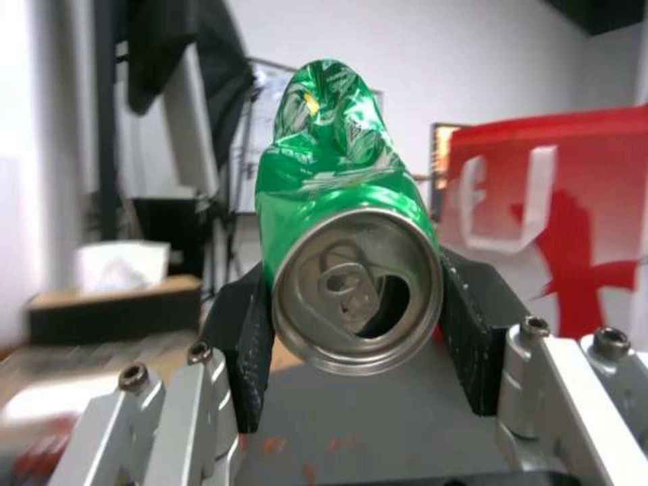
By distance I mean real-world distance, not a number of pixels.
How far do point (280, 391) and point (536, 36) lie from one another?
5.442 m

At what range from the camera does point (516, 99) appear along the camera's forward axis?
14.170ft

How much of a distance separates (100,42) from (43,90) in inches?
5.95

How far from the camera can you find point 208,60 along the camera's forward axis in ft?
3.746

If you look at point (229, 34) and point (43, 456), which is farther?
point (229, 34)

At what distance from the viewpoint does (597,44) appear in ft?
15.894

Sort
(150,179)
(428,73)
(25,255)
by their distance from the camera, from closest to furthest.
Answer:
(25,255), (150,179), (428,73)

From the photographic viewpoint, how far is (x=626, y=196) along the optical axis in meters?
0.374

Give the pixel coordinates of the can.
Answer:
(344, 222)

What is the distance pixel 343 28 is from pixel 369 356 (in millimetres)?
3191

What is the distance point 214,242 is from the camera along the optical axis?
7.524 ft

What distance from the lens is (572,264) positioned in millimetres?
419

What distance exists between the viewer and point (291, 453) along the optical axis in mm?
344

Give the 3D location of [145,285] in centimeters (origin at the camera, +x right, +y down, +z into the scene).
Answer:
(-29.4, 4.8, 54.1)

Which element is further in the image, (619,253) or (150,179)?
(150,179)

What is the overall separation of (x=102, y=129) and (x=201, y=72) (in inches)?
21.19

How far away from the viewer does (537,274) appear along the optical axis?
45.3cm

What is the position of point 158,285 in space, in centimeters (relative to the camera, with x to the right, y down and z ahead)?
(-27.8, 4.9, 55.4)
